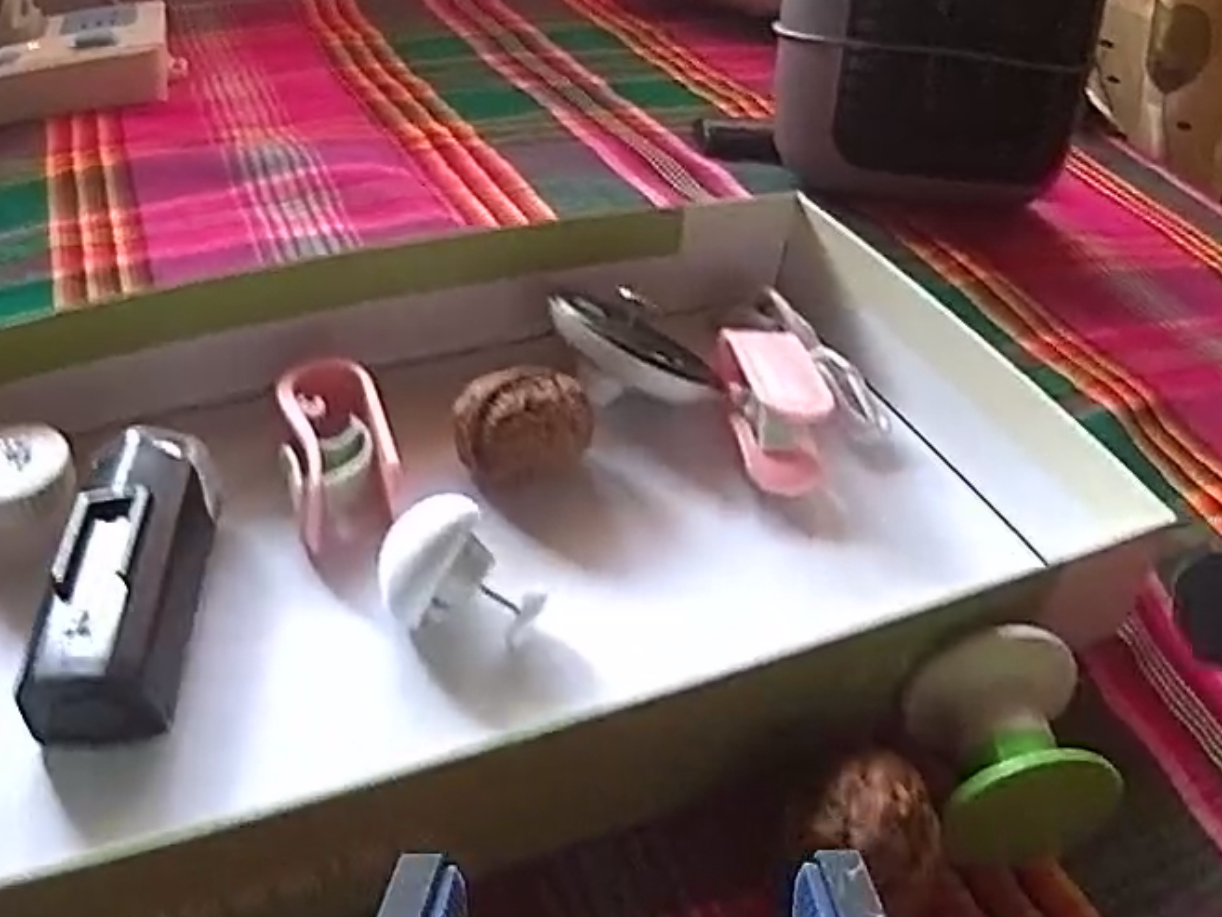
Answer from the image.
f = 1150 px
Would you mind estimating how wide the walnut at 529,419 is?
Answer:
1.2 in
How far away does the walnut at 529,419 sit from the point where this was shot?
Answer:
9.3 in
